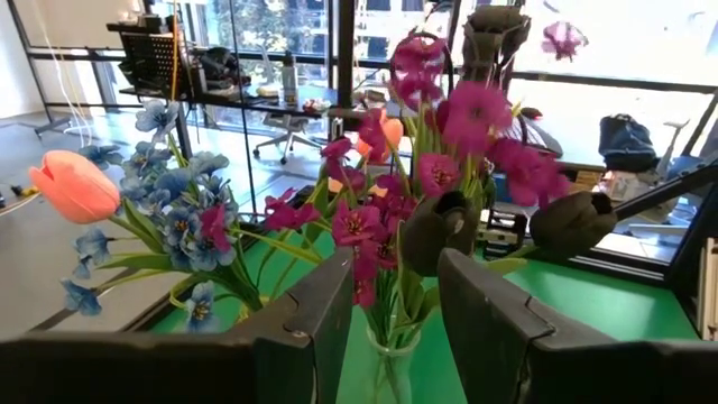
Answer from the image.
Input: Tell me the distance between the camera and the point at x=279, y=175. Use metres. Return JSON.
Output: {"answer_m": 3.26}
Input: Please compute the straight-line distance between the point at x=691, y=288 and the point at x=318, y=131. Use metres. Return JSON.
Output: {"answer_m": 3.29}
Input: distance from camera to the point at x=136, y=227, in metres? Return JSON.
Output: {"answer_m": 0.26}
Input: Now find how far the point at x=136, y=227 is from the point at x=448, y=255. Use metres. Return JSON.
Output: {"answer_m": 0.25}
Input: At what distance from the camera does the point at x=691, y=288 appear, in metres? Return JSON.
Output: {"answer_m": 0.59}
